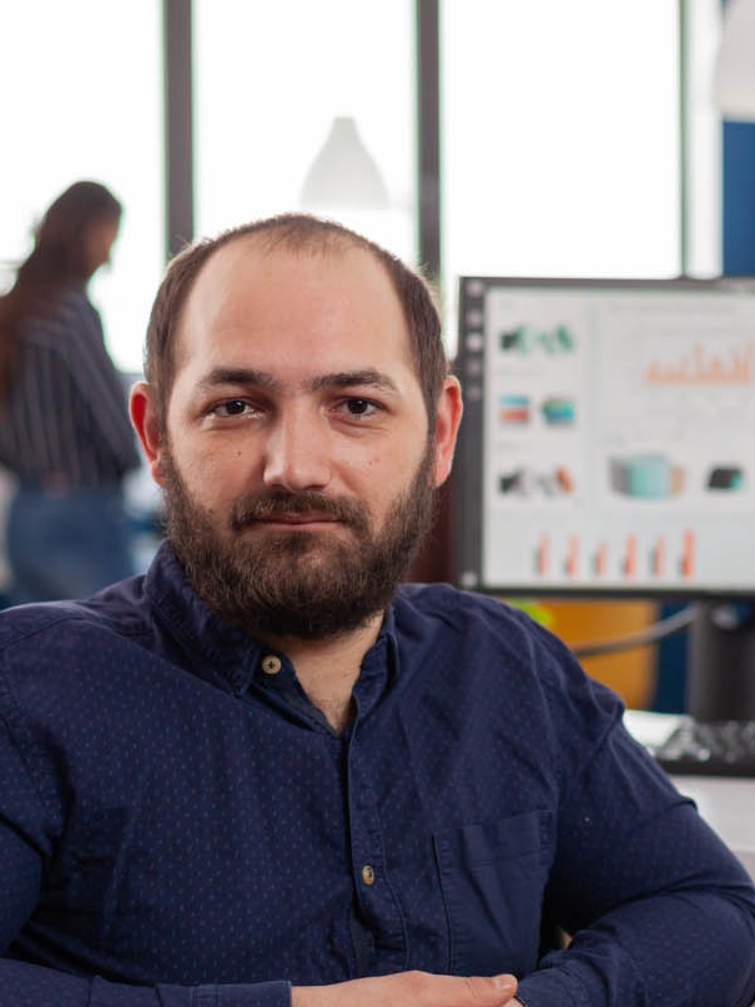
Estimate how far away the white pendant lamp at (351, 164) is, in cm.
510.5
